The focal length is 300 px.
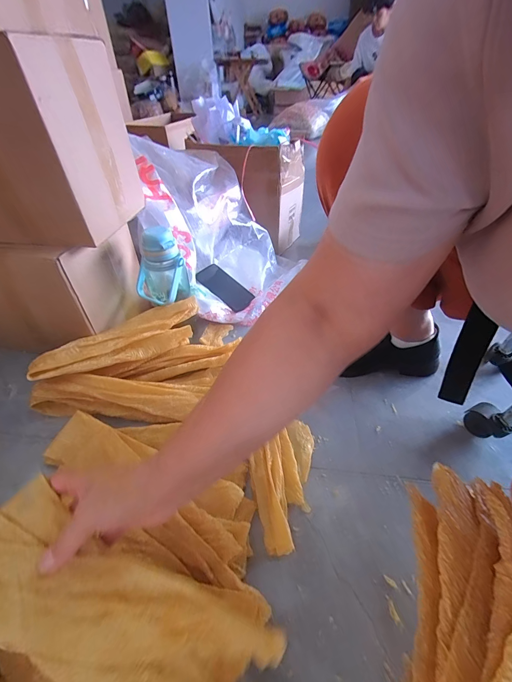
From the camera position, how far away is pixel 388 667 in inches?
12.94

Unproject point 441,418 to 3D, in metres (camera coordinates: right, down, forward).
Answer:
(0.344, 0.144, 0.560)

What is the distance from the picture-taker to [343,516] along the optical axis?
440mm

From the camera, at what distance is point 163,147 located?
2.441ft

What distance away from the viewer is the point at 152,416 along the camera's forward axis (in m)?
0.544

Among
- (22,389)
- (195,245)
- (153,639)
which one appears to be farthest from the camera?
(195,245)

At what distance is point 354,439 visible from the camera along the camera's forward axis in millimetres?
530

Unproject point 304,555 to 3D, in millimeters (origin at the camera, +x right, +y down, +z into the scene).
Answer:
(64, 288, 404)

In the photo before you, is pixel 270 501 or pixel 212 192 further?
pixel 212 192

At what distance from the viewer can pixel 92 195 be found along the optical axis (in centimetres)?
54.9

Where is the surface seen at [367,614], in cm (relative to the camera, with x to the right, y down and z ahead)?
(13.3, 32.8, 36.1)

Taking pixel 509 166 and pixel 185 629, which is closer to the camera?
pixel 509 166

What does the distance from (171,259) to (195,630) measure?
1.820 feet

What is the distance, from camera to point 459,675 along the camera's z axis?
151 millimetres

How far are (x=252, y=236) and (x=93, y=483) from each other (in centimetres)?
78.5

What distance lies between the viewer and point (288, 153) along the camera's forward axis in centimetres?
84.3

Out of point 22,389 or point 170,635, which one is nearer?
point 170,635

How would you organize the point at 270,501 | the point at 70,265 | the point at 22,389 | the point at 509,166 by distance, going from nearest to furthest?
1. the point at 509,166
2. the point at 270,501
3. the point at 70,265
4. the point at 22,389

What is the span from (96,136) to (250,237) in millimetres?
481

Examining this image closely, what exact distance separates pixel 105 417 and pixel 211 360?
220 mm

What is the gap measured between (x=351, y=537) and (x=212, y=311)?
0.535 meters

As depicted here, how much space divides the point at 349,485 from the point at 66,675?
383mm

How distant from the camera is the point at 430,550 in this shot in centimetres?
21.8
